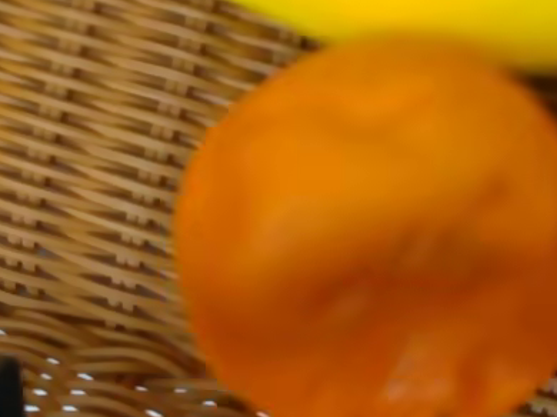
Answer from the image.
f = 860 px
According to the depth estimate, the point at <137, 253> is 21.1 centimeters from the camera.
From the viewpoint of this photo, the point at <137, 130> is 21.1 centimeters away.
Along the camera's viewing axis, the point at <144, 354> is 20.4 centimeters out.
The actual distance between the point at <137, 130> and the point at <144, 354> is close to 5.4 centimeters.
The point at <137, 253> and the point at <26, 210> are 2.9 centimeters apart.
